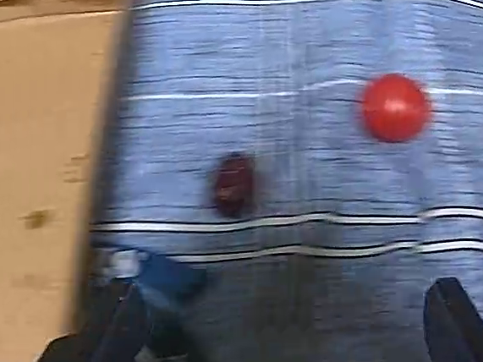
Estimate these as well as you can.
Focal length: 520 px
Horizontally in the camera view, the space between the dark date and the red tomato near (x=396, y=106) lies on which side of the red tomato near (x=396, y=106), left or right? -> left
If the dark date were mistakenly moved to exactly where the red tomato near (x=396, y=106) is, would it shift to the left or right? -> right
